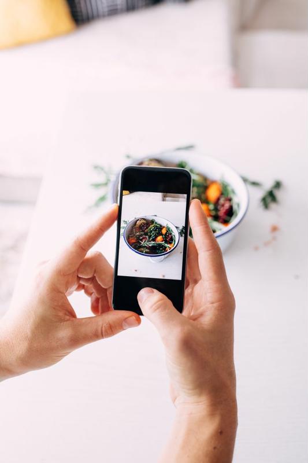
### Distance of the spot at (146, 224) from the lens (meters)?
0.504 meters

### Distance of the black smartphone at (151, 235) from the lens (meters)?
0.500 meters

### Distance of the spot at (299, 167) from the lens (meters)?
0.661 meters

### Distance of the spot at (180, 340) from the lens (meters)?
0.438 meters

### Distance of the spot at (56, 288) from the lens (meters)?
0.488 meters

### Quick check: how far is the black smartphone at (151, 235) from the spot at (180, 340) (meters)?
0.105 meters

